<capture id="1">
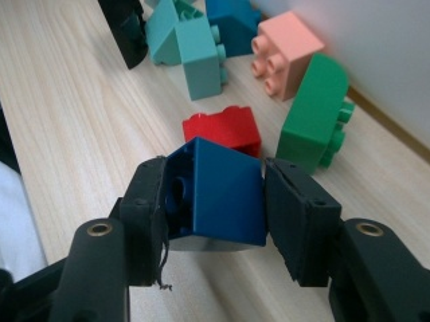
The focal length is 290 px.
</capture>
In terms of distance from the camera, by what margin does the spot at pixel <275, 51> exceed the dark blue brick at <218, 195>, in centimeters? 6 cm.
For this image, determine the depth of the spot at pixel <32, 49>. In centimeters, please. 21 cm.
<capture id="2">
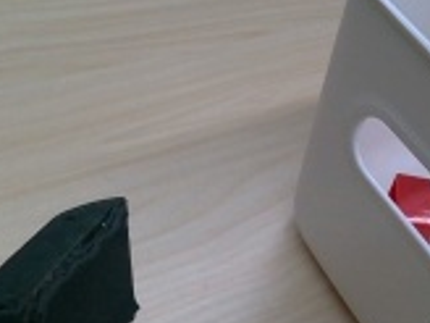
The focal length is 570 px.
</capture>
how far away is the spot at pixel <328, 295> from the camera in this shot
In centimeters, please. 27 cm.
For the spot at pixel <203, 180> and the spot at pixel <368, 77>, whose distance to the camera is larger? The spot at pixel <203, 180>.
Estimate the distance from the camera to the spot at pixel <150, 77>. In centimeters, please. 37 cm.
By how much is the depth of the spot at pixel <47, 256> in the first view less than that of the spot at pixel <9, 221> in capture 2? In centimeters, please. 15 cm.
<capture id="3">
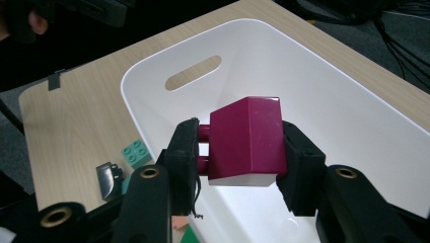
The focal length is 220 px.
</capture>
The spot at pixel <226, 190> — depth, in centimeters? 29 cm.
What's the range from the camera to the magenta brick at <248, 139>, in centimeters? 8 cm.
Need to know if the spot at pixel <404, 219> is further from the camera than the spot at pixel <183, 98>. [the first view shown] No.
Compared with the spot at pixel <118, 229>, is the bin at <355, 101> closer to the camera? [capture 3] No.
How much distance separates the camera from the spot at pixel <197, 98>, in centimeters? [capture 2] 36 cm.
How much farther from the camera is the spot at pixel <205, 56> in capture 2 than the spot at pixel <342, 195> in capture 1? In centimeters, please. 24 cm.
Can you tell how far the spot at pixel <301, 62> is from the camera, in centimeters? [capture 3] 24 cm.
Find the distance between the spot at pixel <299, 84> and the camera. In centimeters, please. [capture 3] 26 cm.
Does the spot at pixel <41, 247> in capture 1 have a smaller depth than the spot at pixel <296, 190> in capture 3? No.
